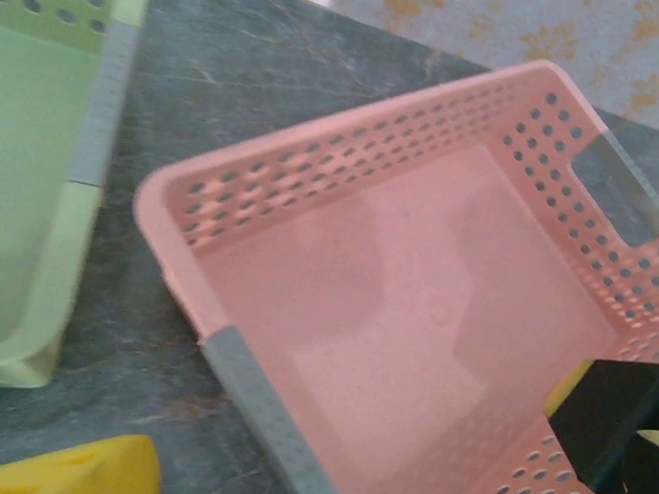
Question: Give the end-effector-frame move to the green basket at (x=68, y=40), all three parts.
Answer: Left 17.9 cm / up 7.8 cm / forward 22.2 cm.

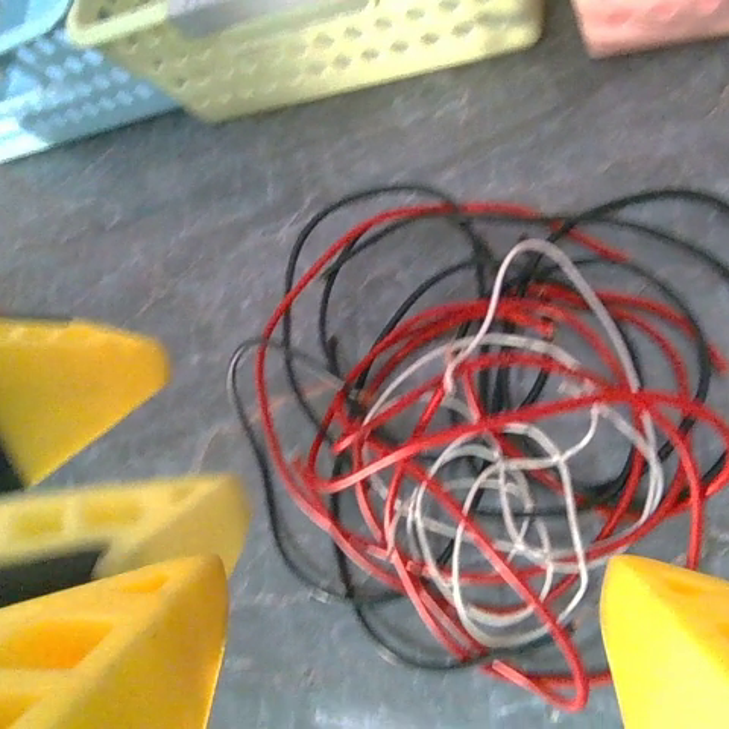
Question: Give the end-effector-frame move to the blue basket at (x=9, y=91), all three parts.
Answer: Left 22.3 cm / up 6.3 cm / forward 28.8 cm.

